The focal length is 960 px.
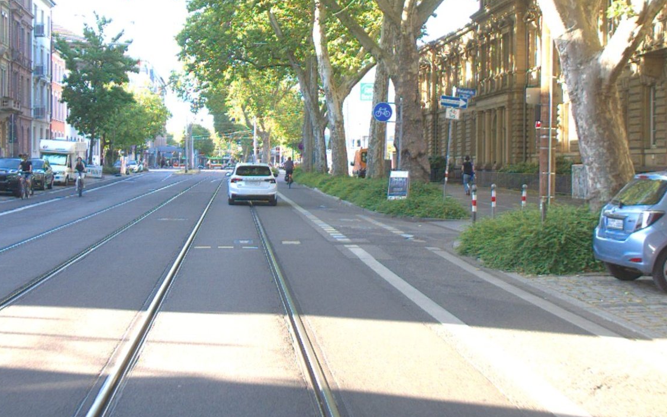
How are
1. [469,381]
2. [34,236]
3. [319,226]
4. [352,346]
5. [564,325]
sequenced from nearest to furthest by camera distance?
[469,381]
[352,346]
[564,325]
[34,236]
[319,226]

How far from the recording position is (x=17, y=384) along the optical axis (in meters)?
6.38

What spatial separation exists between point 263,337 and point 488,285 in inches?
200

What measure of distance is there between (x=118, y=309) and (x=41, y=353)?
2.22 m

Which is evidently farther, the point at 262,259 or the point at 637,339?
the point at 262,259

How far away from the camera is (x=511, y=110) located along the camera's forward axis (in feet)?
177

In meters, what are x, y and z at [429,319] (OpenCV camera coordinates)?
(0.94, 1.05, 9.63)

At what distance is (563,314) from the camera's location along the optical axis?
1056cm

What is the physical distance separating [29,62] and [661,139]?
56.0 m

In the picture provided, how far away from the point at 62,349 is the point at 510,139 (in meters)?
48.2

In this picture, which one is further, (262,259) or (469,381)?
(262,259)

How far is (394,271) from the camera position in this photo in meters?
13.8

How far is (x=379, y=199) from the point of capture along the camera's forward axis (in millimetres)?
30705

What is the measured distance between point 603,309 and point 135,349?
224 inches

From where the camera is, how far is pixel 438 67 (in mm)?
75433

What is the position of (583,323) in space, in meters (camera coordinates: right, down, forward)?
(2.55, 1.11, 10.09)

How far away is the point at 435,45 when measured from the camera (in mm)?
74935

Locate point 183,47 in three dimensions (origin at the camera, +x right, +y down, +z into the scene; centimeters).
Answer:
(-1182, -1205, 7410)

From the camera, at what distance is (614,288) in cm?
1245

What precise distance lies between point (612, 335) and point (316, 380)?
3.72 metres

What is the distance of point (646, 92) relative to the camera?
37.9 m

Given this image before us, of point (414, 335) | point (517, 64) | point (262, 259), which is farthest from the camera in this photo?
point (517, 64)

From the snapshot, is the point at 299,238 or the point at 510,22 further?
the point at 510,22
